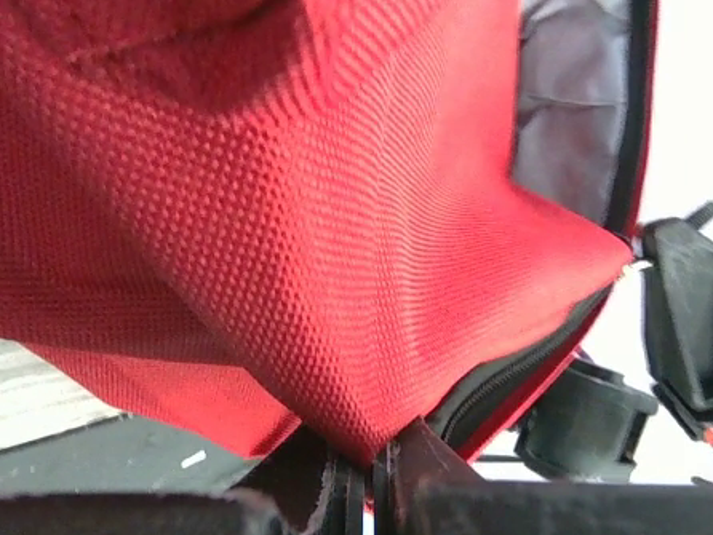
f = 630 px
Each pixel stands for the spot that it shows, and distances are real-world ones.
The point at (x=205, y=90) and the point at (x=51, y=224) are 0.051 meters apart.
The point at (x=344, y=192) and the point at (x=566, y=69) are 0.234 meters apart.
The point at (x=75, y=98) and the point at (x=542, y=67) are 0.255 meters apart.
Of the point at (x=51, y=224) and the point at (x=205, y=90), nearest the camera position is the point at (x=205, y=90).
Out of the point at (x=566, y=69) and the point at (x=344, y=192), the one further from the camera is the point at (x=566, y=69).
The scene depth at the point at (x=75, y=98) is 0.082 meters.
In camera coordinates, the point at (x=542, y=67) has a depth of 0.294 meters.
